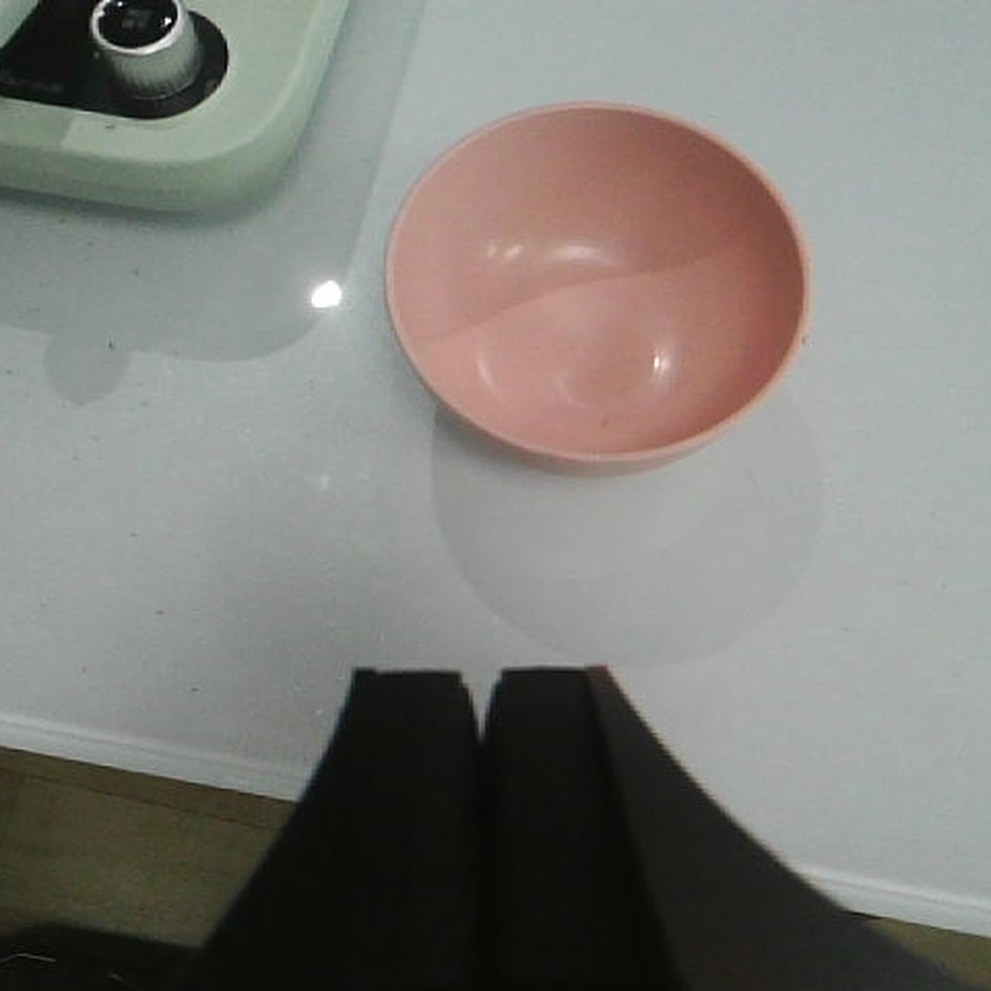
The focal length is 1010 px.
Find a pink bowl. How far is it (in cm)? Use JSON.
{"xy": [595, 269], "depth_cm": 36.6}
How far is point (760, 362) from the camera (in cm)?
32.1
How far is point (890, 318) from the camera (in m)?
0.383
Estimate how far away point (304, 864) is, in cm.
7.6
